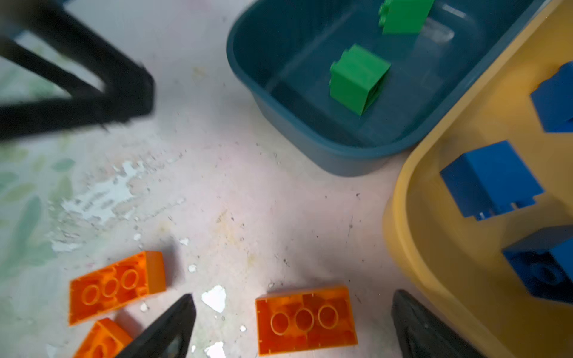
**Question:** Left or right of the claw is the green lego at (357, 73)?
a: left
b: right
**Answer:** b

**Question:** Estimate how much forward motion is left before the fingertips come level with the yellow container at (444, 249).
a: 1.3 cm
b: 5.5 cm
c: 2.7 cm
d: 0.6 cm
**Answer:** b

**Question:** How far must I translate sideways so my jaws align with the yellow container?
a: right 11.9 cm
b: left 11.9 cm
**Answer:** a

